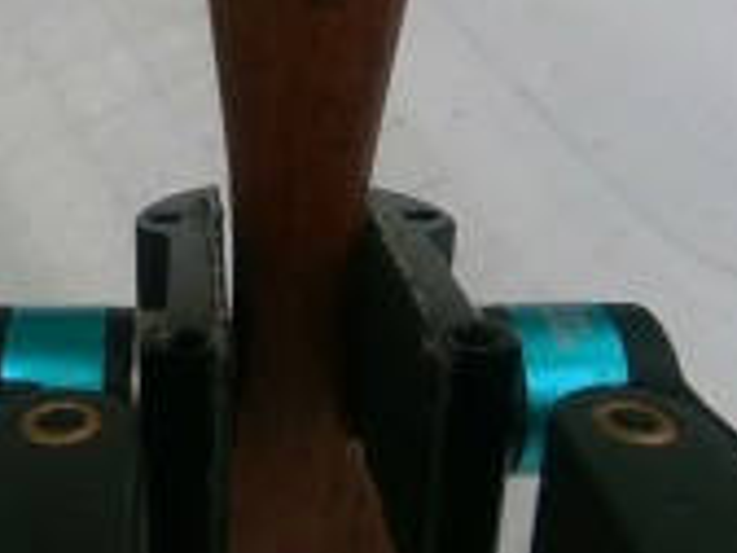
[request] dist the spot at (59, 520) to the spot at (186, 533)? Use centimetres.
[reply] 2.2
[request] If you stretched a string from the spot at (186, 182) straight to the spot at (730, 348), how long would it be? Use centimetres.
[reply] 12.5
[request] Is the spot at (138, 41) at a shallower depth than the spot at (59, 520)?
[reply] No.
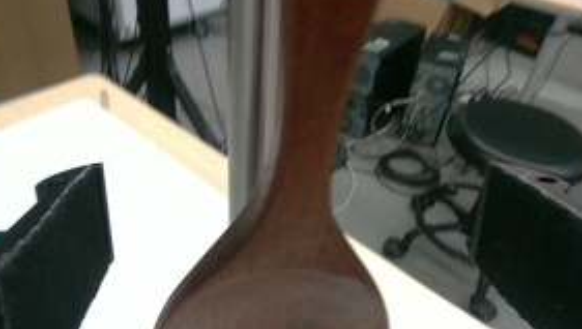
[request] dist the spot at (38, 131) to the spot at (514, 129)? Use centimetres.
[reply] 100.7
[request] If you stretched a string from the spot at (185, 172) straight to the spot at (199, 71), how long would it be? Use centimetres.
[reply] 177.3
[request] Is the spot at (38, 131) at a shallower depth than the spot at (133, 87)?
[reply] Yes.
